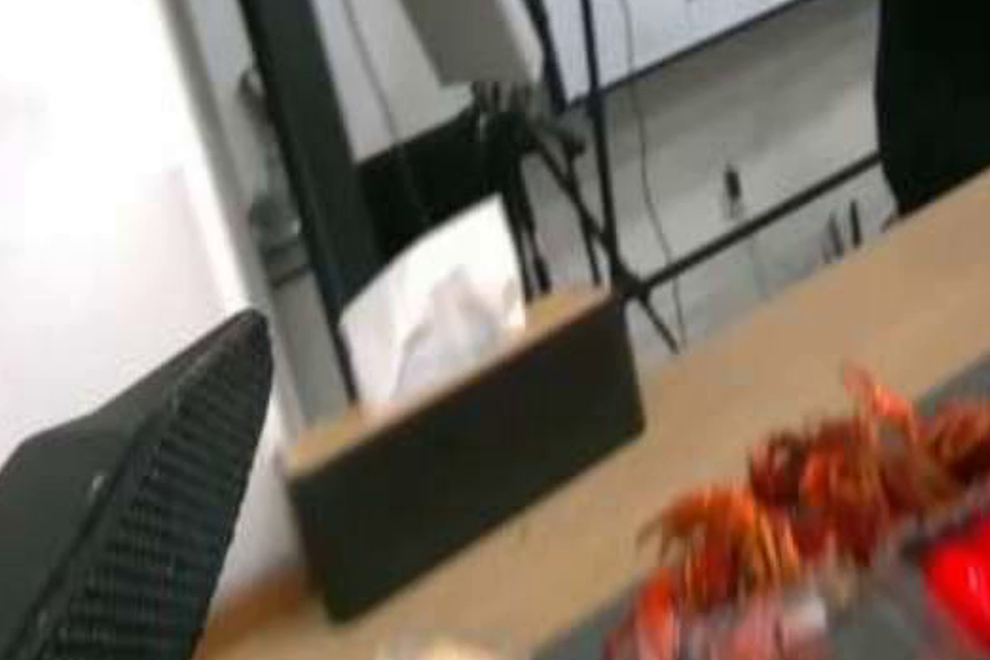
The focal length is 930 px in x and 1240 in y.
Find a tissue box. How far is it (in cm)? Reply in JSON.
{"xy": [391, 490], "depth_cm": 54.9}
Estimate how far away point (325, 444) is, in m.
0.557
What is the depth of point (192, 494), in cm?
9.7
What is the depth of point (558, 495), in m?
0.595
